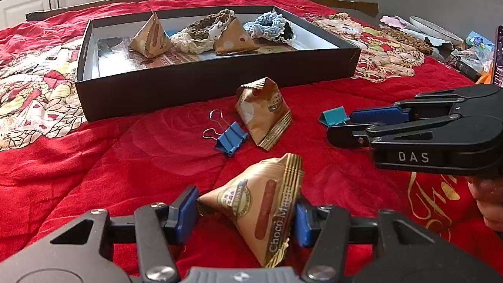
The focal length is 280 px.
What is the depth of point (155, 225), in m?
0.088
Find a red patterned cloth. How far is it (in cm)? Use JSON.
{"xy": [42, 158], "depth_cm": 17.4}
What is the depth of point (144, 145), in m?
0.201
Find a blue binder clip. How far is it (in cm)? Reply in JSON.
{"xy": [231, 137], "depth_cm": 20.9}
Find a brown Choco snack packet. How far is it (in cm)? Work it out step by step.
Location: (262, 210)
Edges: (239, 230), (301, 169)
Size in the image = √((301 − 239)² + (230 − 169)²) = 87 px
Actual size ≈ 4.3 cm
Depth = focal length × actual size / size in the image = 280 × 4.3 / 87 = 13.8 cm
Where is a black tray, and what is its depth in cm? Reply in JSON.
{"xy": [216, 76], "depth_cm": 24.9}
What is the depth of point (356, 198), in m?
0.171
